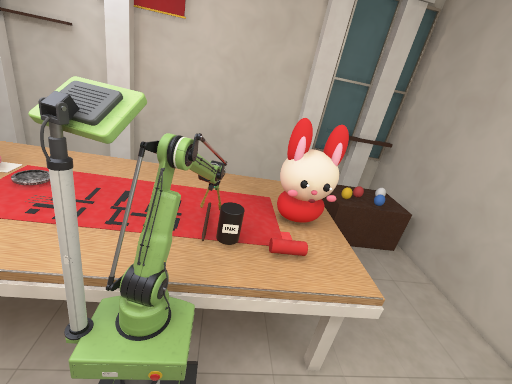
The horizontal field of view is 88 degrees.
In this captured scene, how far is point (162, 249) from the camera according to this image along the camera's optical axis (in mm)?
941

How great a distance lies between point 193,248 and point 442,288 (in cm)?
279.5

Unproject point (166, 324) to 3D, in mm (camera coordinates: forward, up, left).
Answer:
(1040, -521, 352)

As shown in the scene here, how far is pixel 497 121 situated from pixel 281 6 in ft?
8.606

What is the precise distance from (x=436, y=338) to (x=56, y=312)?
299.1 centimetres

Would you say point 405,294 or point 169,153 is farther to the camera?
point 405,294

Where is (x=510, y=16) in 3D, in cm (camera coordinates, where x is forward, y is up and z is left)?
(251.7, 166.8, -241.8)

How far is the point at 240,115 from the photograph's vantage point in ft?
12.217

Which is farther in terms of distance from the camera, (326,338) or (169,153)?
(326,338)

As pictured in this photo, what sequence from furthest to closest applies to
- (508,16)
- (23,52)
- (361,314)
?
(23,52) > (508,16) > (361,314)

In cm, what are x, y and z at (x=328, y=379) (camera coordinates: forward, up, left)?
(177.9, -126.0, -48.7)

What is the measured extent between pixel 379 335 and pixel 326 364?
0.608 m

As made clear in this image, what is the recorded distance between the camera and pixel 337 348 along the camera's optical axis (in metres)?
2.002

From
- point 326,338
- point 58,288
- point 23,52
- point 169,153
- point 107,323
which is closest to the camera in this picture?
point 169,153

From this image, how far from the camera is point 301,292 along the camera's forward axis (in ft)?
4.461

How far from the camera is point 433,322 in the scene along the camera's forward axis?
2430 millimetres

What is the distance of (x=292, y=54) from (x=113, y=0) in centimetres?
212.6

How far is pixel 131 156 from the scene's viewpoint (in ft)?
12.145

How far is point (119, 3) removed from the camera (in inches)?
114.50

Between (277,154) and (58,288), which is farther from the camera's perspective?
(277,154)

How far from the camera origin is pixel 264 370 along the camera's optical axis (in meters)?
1.752

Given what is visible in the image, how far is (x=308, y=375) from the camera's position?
1.778 metres

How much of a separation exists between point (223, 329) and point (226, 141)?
259.8 cm
